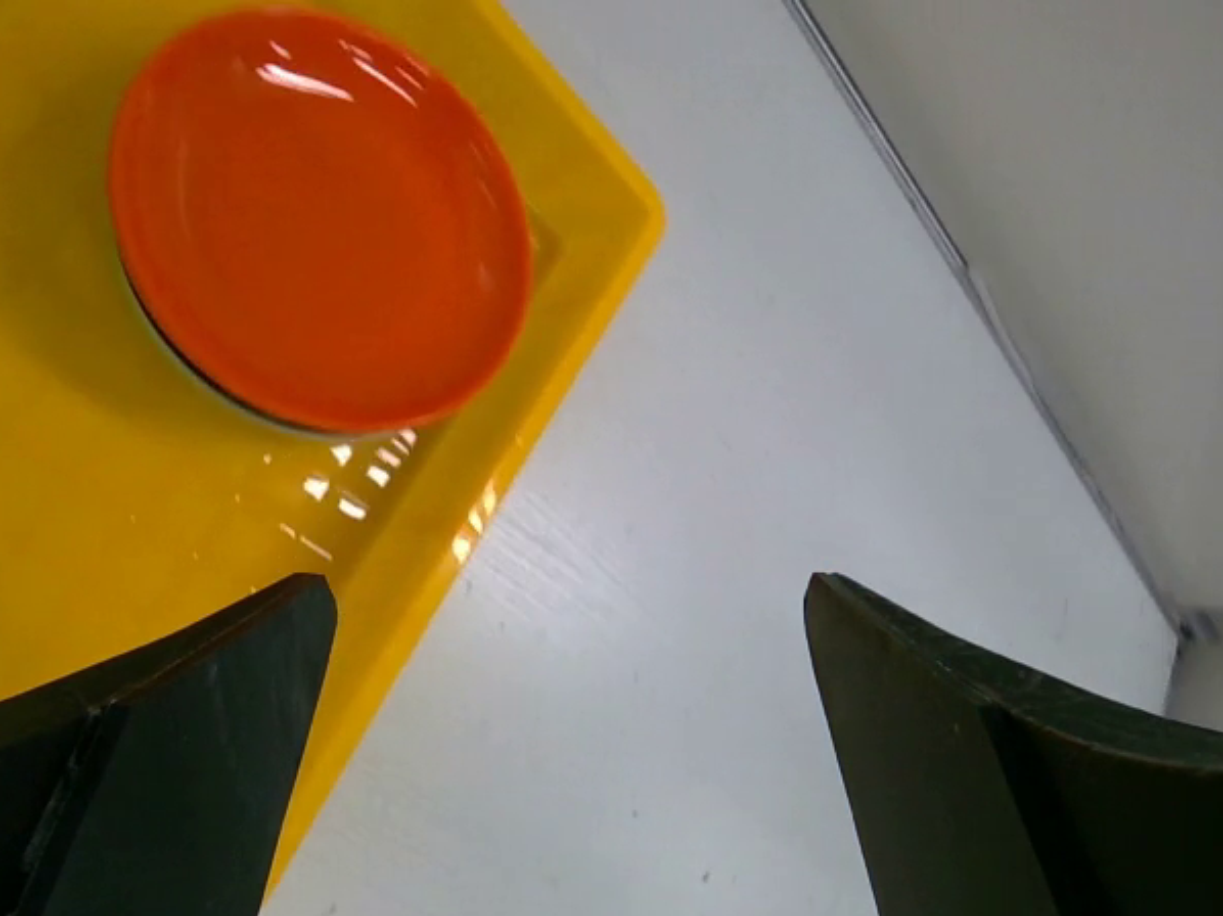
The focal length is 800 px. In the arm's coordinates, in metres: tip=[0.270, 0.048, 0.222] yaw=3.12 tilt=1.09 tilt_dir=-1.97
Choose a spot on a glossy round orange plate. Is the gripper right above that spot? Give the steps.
Glossy round orange plate: at (326, 246)
Where the gripper would land: (271, 577)
Offset right in the picture ≈ 0.003 m
Offset up in the picture ≈ 0.122 m
Picture right, in the arm's axes = (cos(yaw), sin(yaw)) = (cos(3.12), sin(3.12)) = (-1.000, 0.022)
Picture up, in the arm's axes = (-sin(yaw), cos(yaw)) = (-0.022, -1.000)
Move = offset right * picture right + offset up * picture up = 0.003 * (-1.000, 0.022) + 0.122 * (-0.022, -1.000) = (-0.006, -0.122) m
New position = tip + move = (0.270, 0.048) + (-0.006, -0.122) = (0.264, -0.074) m
Length of the move = sqrt((-0.006)^2 + (-0.122)^2) = 0.122 m
Lined up (within 0.02 m)? 0.122 >= 0.02, so no
